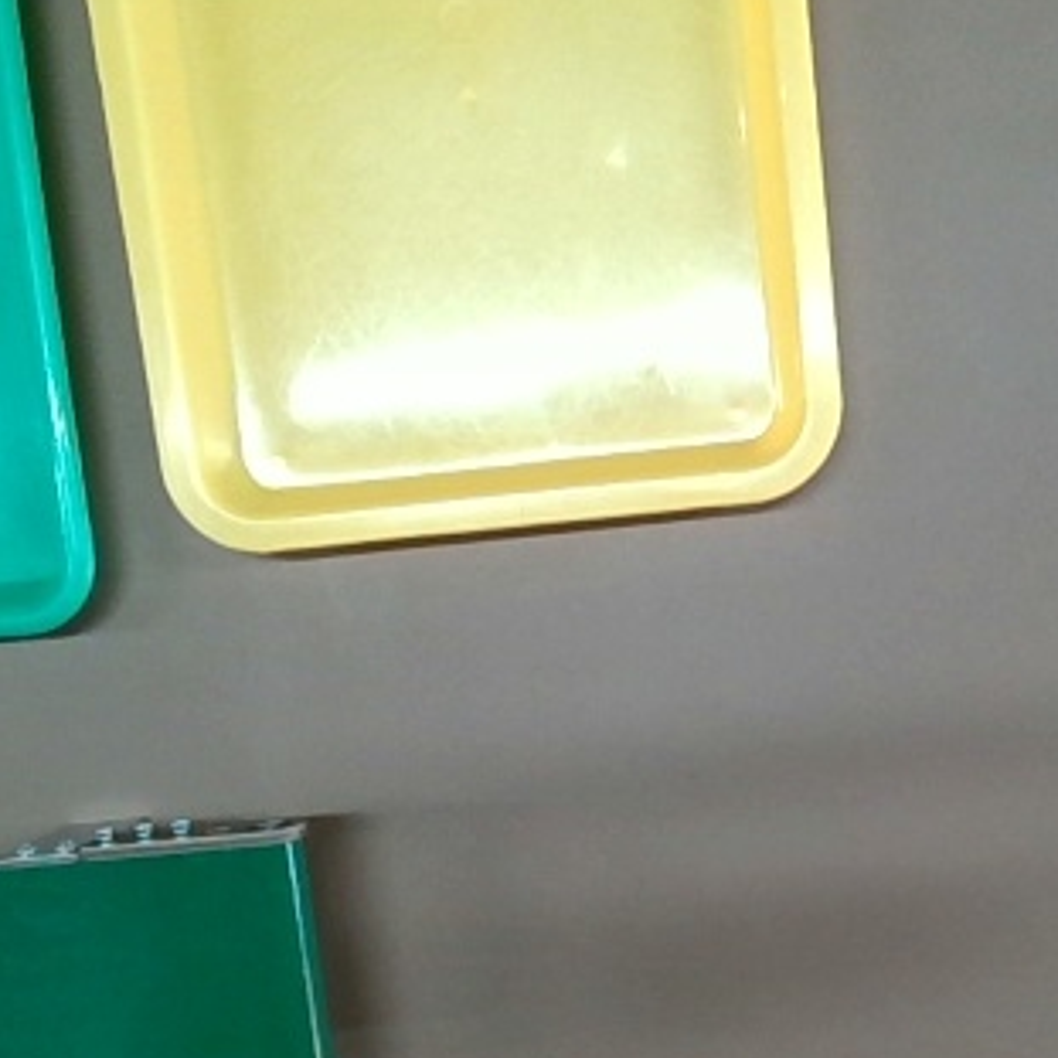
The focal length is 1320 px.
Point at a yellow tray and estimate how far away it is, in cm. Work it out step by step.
Location: (477, 233)
Endpoints: (128, 234), (819, 173)
Apparent size = sqrt((819 - 128)**2 + (234 - 173)**2) = 694 px
Actual size ~ 26.3 cm
Depth = focal length * actual size / apparent size = 1320 * 26.3 / 694 = 50.0 cm
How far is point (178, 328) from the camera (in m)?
0.503
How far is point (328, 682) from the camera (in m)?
0.547
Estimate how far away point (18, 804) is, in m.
0.554
